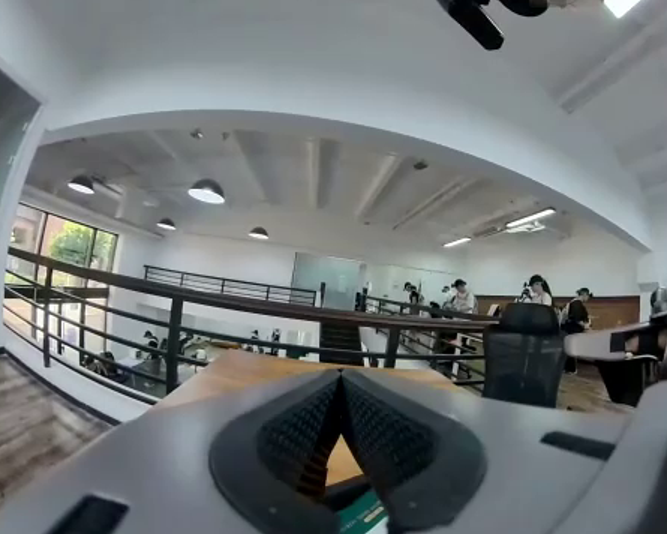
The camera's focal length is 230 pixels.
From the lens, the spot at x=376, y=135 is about 4.3 feet away.
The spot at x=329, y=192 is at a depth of 19.1 feet.
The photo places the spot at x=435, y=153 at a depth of 4.6 feet.
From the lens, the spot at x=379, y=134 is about 4.3 feet away.
